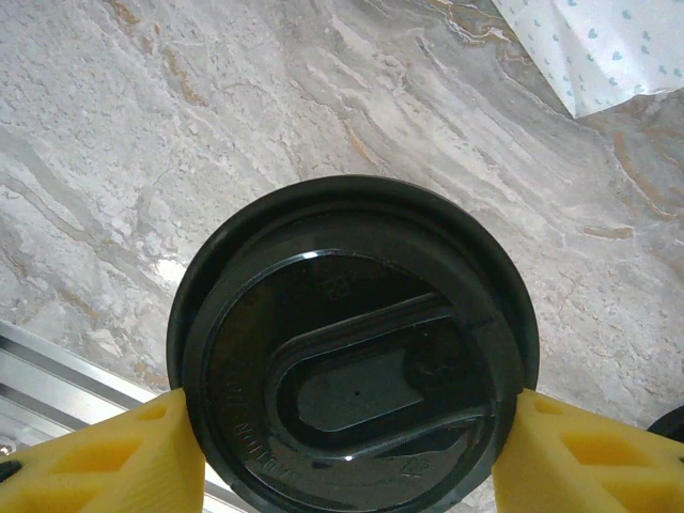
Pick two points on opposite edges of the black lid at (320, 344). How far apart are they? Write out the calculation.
Real size: about 8.4 cm
Endpoints: (168, 344), (537, 344)
Size in pixels = 537 - 168 = 369 px
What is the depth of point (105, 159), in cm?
22.8
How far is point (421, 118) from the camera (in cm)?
21.3
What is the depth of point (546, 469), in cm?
7.0
